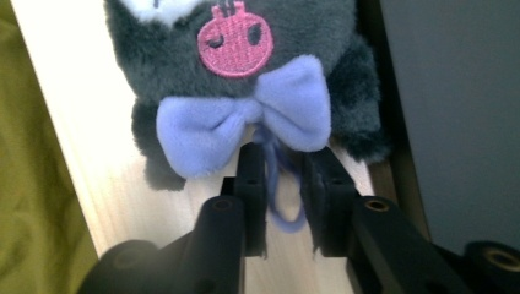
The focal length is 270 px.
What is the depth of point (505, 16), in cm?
9.3
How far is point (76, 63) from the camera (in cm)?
12.0
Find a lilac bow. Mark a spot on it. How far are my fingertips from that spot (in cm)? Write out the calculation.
Where the fingertips would meet: at (280, 162), depth ≈ 11.2 cm
Lilac bow: at (296, 104), depth ≈ 7.6 cm
Forward = object depth - fingertip depth = 7.6 - 11.2 = -3.6 cm
Right of the fingertips ≈ 0.2 cm
Down from the fingertips ≈ -1.9 cm
Total distance = √(forward² + right² + down²) = √((-3.6)² + 0.2² + (-1.9)²) = 4.1 cm
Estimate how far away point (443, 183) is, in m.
0.107
